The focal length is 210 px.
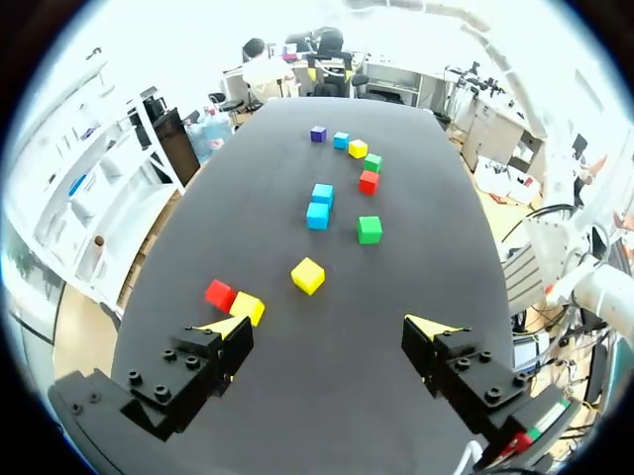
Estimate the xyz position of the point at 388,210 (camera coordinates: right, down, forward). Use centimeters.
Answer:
(11.1, -5.7, 35.7)

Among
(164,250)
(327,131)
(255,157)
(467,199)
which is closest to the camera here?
(164,250)

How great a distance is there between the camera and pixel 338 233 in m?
0.330

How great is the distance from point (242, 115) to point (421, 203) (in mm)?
2830

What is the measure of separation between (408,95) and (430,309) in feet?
10.022

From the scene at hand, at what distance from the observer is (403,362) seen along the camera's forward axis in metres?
0.217

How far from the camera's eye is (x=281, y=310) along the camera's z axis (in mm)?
261

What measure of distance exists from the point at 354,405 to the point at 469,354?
19.7cm

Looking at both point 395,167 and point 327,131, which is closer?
point 395,167

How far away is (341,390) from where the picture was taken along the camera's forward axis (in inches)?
7.93

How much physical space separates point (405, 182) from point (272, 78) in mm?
1950

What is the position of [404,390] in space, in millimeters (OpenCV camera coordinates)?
(96, 182, 195)

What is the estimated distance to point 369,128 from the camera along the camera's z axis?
21.30 inches

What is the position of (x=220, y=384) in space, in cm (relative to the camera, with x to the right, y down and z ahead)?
(-4.3, 5.8, 6.2)

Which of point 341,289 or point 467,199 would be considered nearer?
point 341,289

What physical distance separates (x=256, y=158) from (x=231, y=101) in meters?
2.243

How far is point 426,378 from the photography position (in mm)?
72

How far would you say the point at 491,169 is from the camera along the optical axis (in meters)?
1.411

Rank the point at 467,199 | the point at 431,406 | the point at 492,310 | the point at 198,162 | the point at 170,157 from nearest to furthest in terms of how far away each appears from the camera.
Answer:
the point at 431,406 < the point at 492,310 < the point at 467,199 < the point at 170,157 < the point at 198,162

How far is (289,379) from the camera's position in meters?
0.209

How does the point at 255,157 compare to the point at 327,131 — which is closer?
the point at 255,157

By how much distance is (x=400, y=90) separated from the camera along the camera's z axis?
7.083ft

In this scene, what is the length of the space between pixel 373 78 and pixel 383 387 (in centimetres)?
317.4
